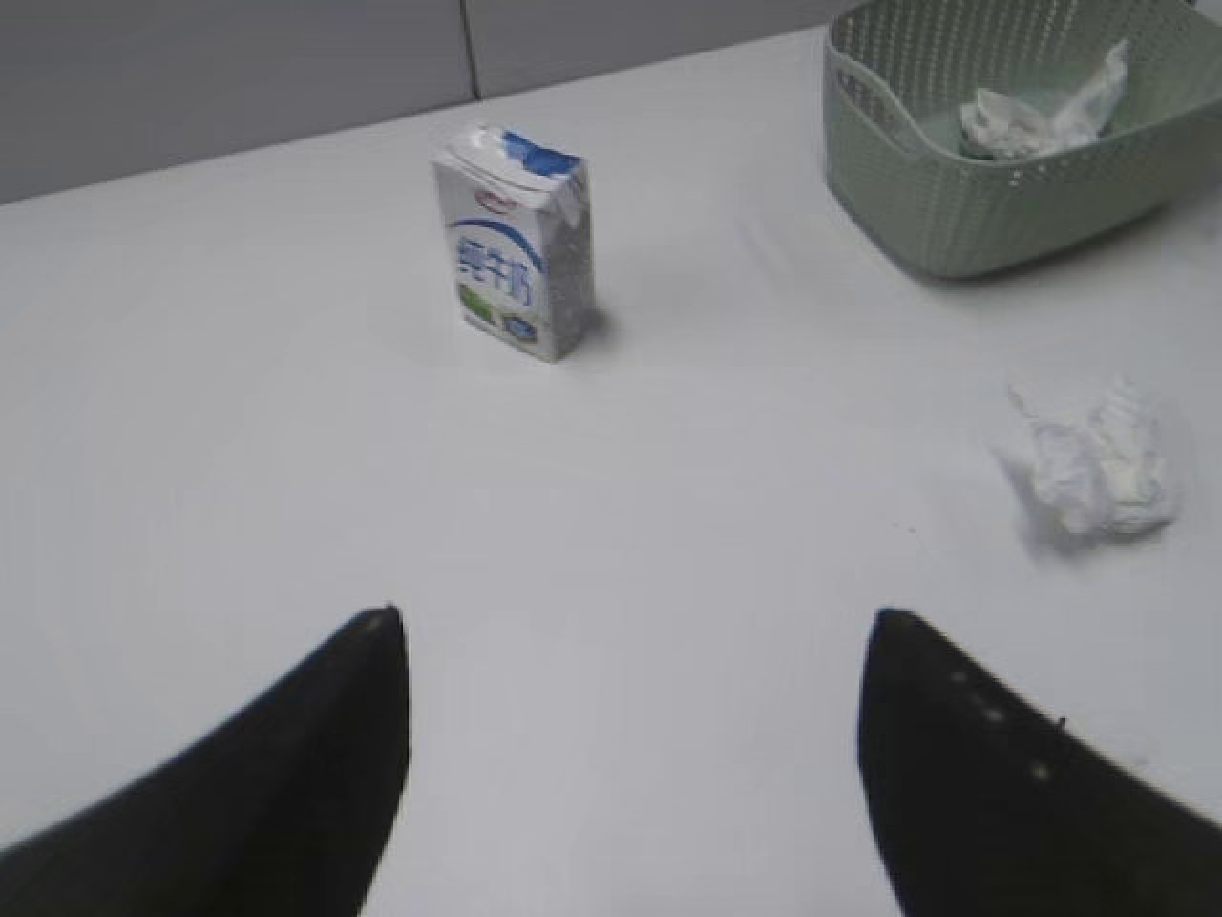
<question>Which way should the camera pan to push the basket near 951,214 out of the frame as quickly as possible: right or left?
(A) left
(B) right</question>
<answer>(A)</answer>
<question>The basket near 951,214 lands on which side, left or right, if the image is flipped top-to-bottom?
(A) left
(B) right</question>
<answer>(B)</answer>
